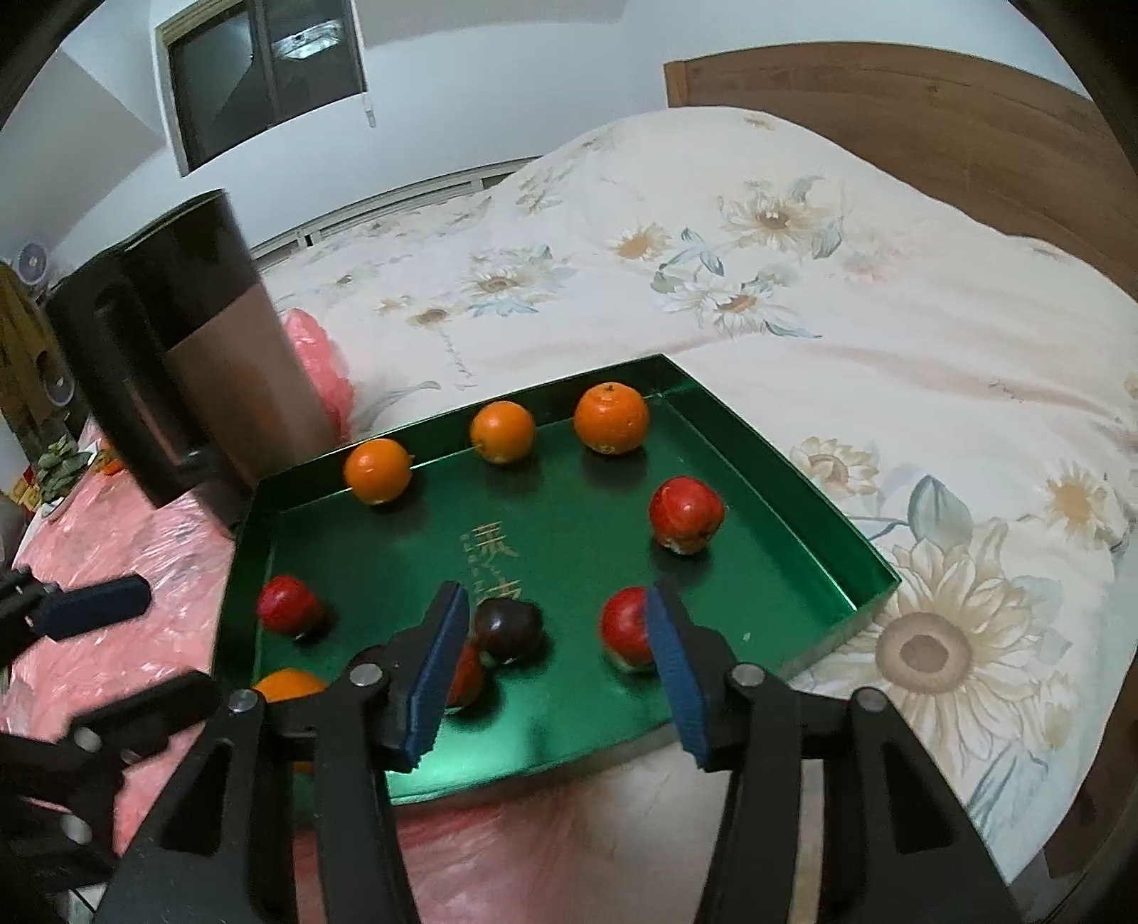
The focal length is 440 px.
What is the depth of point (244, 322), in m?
0.21
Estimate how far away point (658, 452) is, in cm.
26.2
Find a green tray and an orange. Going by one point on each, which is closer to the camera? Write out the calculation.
Green tray: pixel (788, 578), depth: about 18.4 cm
Orange: pixel (610, 418), depth: about 24.7 cm
Depths: 18.4 < 24.7
Closer to the camera: green tray
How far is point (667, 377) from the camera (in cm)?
29.2
